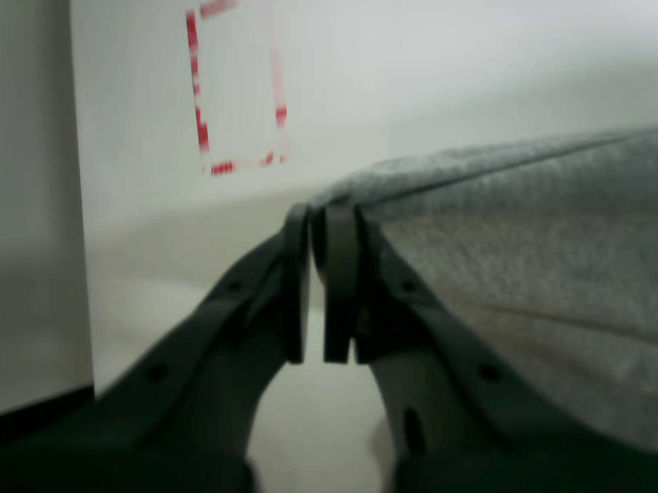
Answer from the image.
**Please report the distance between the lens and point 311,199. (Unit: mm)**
290 millimeters

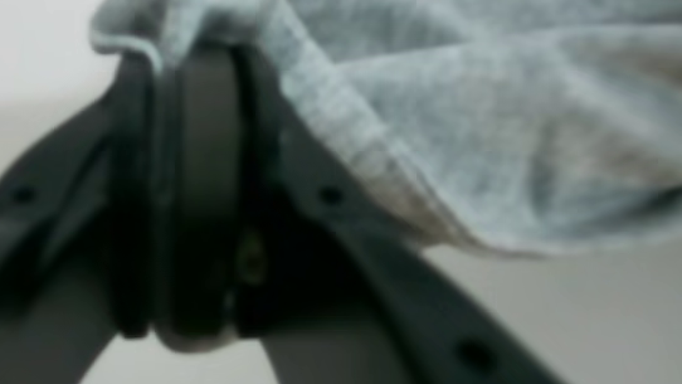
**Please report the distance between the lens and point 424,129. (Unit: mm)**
197 millimeters

